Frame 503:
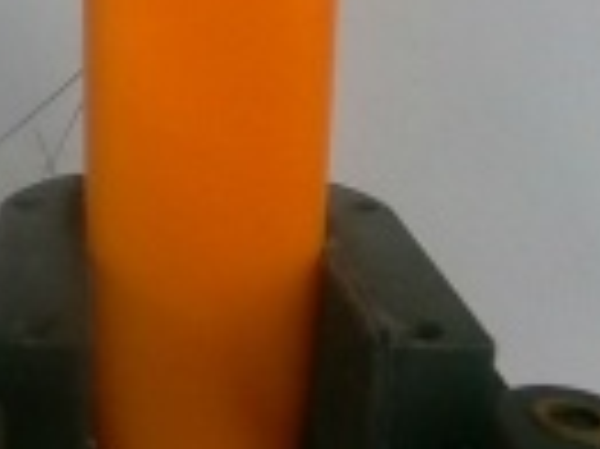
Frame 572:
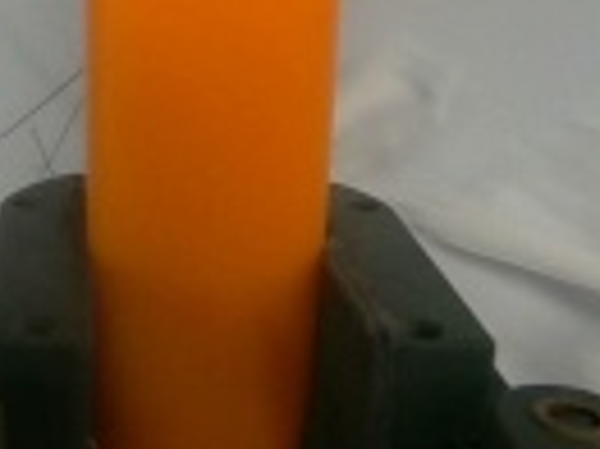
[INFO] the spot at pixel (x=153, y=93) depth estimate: 3.3 inches.
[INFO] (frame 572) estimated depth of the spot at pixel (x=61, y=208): 4.0 inches.
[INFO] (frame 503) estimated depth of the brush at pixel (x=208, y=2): 3.3 inches.
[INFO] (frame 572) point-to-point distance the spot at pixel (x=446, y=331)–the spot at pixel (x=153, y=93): 1.2 inches.
